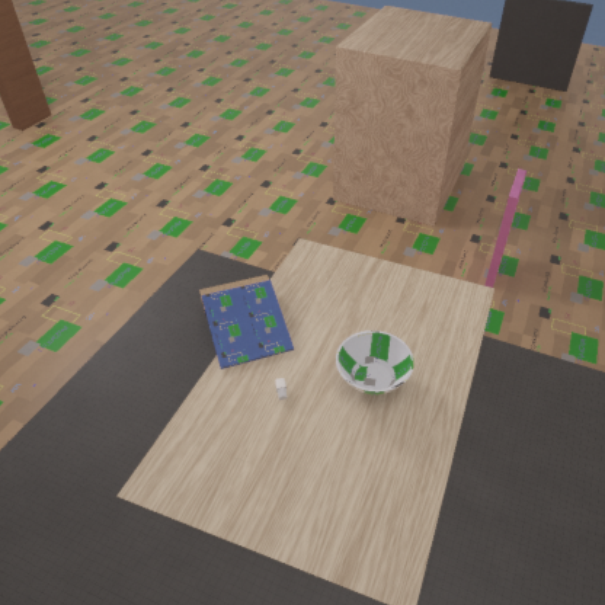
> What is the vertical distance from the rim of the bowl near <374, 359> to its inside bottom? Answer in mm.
42
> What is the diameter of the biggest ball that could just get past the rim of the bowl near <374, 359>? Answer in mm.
107
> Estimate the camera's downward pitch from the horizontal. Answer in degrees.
45
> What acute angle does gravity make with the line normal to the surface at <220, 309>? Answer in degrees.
14
